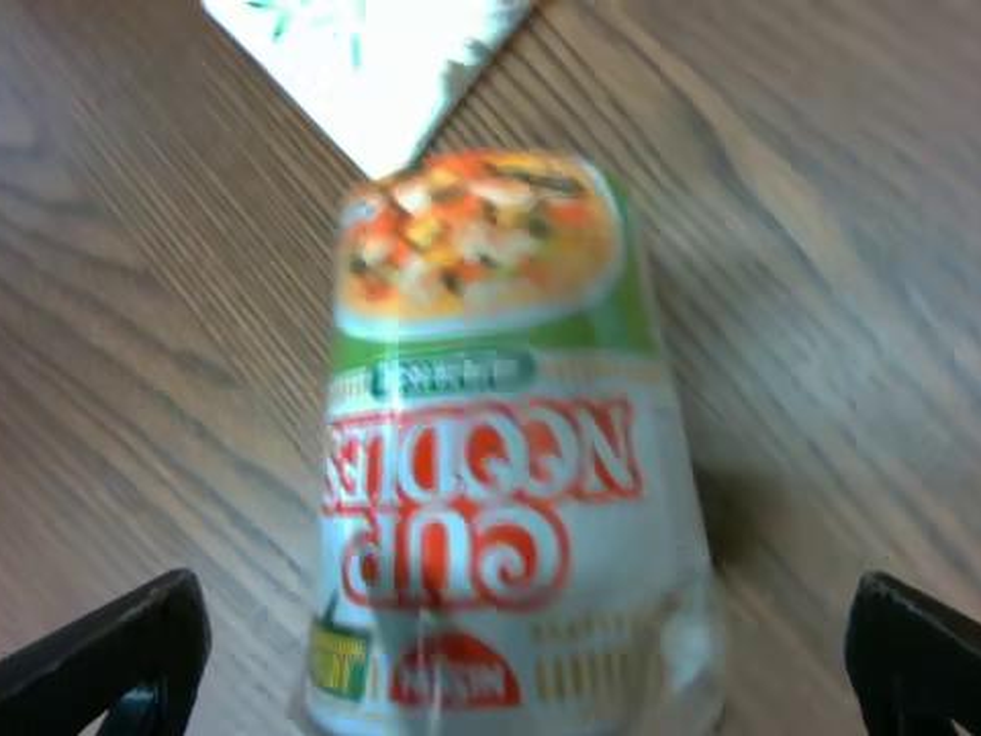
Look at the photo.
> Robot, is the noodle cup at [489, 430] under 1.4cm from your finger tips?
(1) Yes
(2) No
2
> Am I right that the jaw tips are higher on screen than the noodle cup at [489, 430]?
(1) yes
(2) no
2
